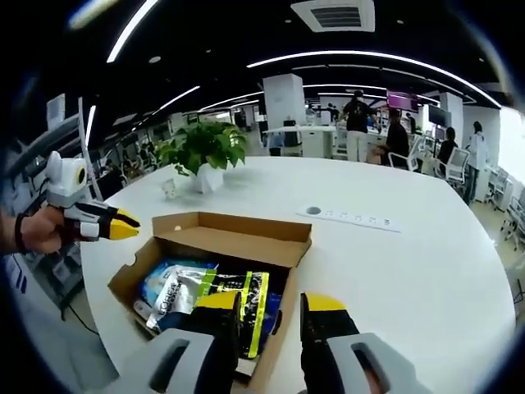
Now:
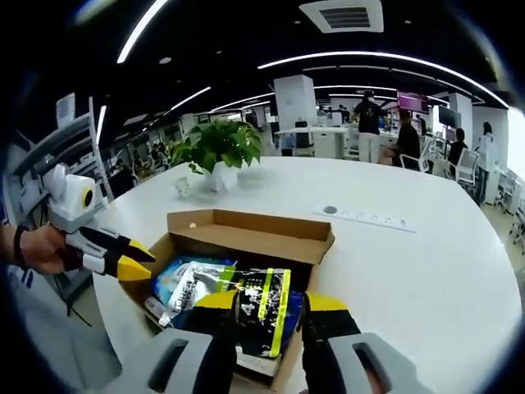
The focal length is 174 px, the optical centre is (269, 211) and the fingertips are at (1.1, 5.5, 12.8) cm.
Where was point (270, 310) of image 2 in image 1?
[249, 312]
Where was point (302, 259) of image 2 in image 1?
[279, 263]
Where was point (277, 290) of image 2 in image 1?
[256, 292]
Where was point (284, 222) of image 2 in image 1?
[266, 224]
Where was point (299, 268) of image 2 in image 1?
[277, 271]
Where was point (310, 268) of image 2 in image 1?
[287, 271]
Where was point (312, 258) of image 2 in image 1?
[291, 261]
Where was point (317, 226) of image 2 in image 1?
[298, 228]
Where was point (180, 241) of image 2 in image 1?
[166, 244]
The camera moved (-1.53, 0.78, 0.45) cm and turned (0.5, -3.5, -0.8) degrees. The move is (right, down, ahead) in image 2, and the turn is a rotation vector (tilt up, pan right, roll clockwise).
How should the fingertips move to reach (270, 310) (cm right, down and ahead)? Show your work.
In image 1: (249, 312)
Lens distortion: too large to triangulate
Estimated depth ~ 17.1 cm
Right of the camera ~ 0.1 cm
Down from the camera ~ 11.0 cm
Offset = (right, down, depth) - fingertips = (0.1, 11.0, 17.1) - (1.1, 5.5, 12.8) = (-1.0, 5.5, 4.3) cm
Is that point where the fingertips would close? no
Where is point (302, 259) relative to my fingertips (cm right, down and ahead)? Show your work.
In image 1: (279, 263)
Lens distortion: small
Without the rotation = (279, 263) rotated by (-0.5, 3.5, 0.8) degrees = (289, 265)
Shift in x = 289 - 302 = -13 px
Pixels from centre = 289 - 269 = 20 px
Depth = (focal length * move right - pixels from centre * move ahead) / shift = (174 * (-1.53) - 20 * 0.45) / (-13) = (-266.22 - 9) / (-13) = -275.22 / (-13) = 21.2 cm
Right of the camera ~ 4.2 cm
Down from the camera ~ 6.1 cm
Offset = (right, down, depth) - fingertips = (4.2, 6.1, 21.2) - (1.1, 5.5, 12.8) = (3.1, 0.6, 8.4) cm
Is that point where the fingertips would close? no
